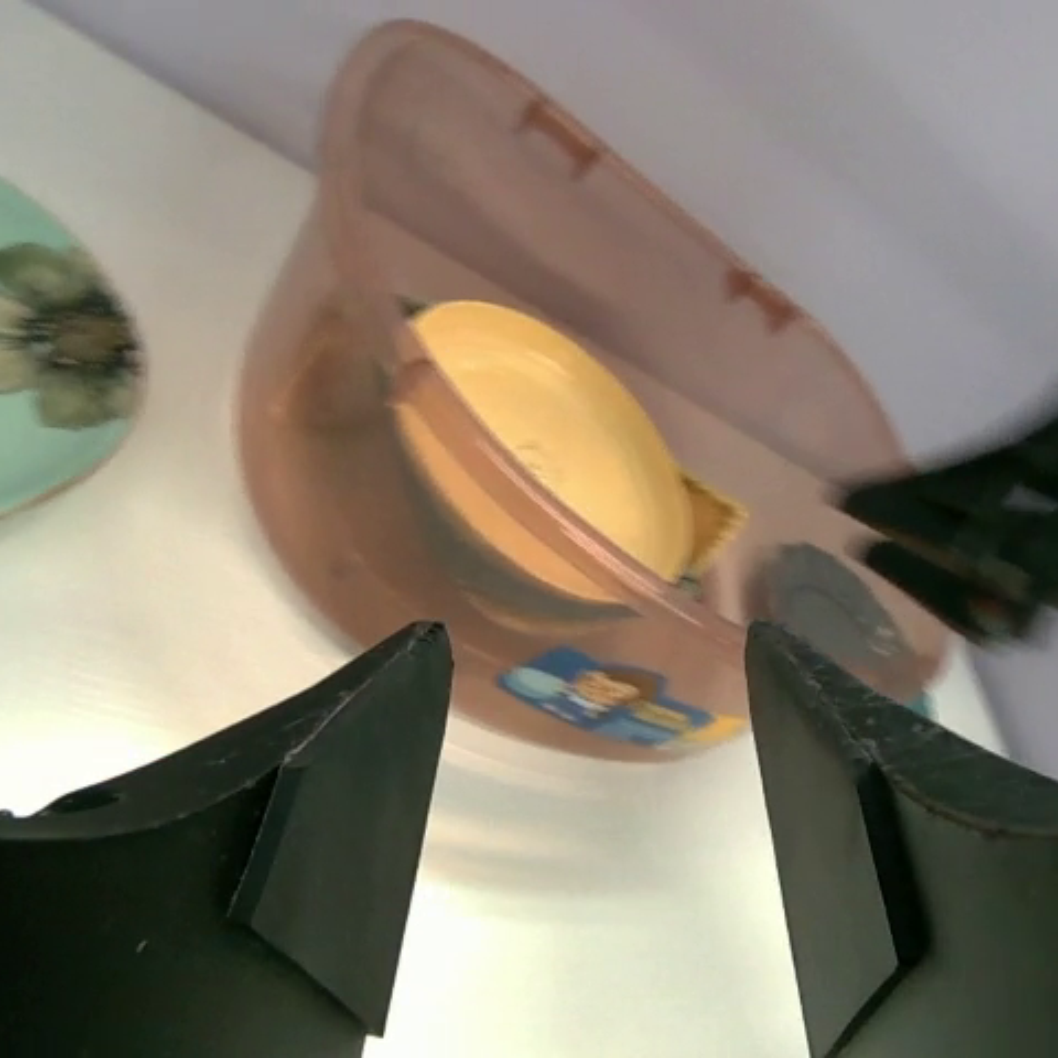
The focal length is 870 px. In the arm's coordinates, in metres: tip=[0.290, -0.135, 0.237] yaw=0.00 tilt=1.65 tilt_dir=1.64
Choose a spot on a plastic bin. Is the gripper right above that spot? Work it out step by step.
Plastic bin: at (461, 186)
Going straight down, the gripper lands at: (136, 982)
Offset right in the image ≈ -0.008 m, ignoring height (the point only appears right of the landing spot because of the viewpoint)
Offset up in the image ≈ 0.411 m
Image right, in the arm's axes = (cos(yaw), sin(yaw)) = (cos(0.00), sin(0.00)) = (1.000, 0.000)
Image up, in the arm's axes = (-sin(yaw), cos(yaw)) = (0.000, 1.000)
Move = offset right × image right + offset up × image up = -0.008 × (1.000, 0.000) + 0.411 × (0.000, 1.000) = (-0.008, 0.411) m
New position = tip + move = (0.290, -0.135) + (-0.008, 0.411) = (0.282, 0.276) m
Distance to move = √((-0.008)² + 0.411²) = 0.411 m
Lined up (within 0.02 m)? 0.411 ≥ 0.02, so no
